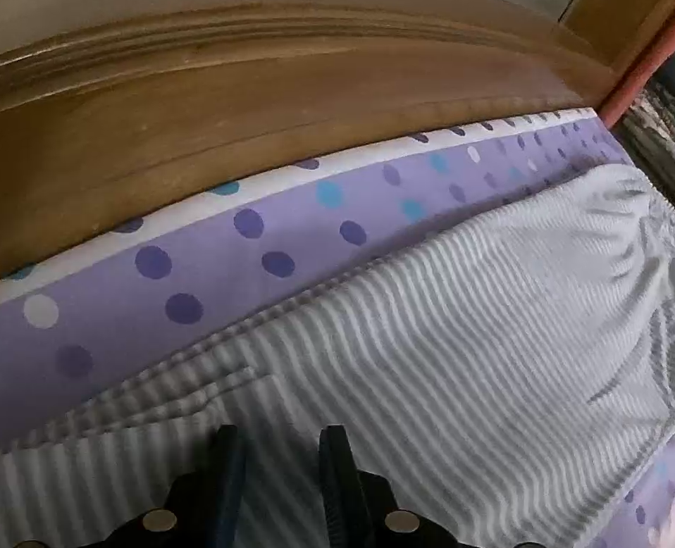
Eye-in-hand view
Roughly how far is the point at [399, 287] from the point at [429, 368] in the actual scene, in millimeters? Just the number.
34
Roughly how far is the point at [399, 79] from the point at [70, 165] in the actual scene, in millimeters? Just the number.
155
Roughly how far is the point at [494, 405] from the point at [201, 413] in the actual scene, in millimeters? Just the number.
116
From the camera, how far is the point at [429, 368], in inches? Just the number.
6.4
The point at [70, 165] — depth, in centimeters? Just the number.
11.2
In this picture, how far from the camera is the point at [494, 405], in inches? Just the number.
6.5
